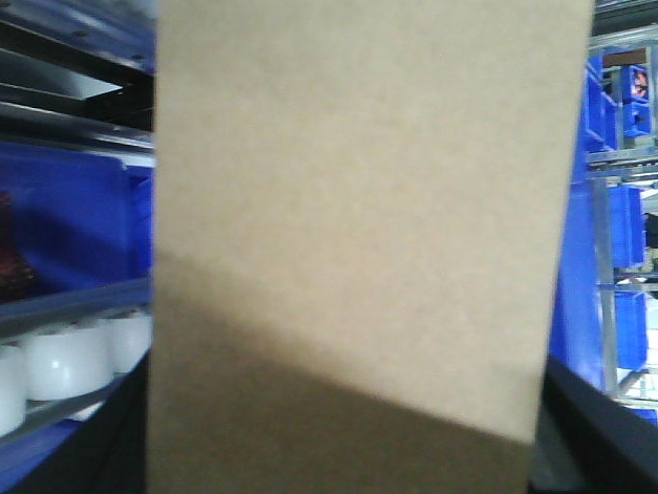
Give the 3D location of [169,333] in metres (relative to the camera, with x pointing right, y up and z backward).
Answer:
(-0.025, -0.013, -0.082)

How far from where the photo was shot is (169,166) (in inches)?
3.04

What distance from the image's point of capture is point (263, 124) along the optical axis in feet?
0.23

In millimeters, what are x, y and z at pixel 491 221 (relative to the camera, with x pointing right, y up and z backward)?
(22, 3, -71)

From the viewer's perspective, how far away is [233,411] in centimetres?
8.1

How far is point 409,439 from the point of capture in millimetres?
80

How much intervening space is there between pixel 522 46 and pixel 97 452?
78 mm

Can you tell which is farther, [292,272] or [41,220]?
[41,220]

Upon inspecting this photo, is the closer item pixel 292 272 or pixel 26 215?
pixel 292 272

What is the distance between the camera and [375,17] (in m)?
0.07

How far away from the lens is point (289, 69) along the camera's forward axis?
0.07 meters

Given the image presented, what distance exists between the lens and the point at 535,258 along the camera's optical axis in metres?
0.07

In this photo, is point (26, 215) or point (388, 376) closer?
point (388, 376)

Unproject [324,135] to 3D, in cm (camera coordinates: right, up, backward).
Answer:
(-0.1, 1.5, -6.8)

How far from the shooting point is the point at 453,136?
0.215 ft

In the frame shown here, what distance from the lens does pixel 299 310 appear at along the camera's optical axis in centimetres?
7.6

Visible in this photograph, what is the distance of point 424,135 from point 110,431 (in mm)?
60

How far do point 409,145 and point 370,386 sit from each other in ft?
0.12

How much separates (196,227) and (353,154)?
0.03 m

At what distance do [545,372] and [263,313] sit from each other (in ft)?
0.15

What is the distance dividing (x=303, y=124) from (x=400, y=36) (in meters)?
0.02
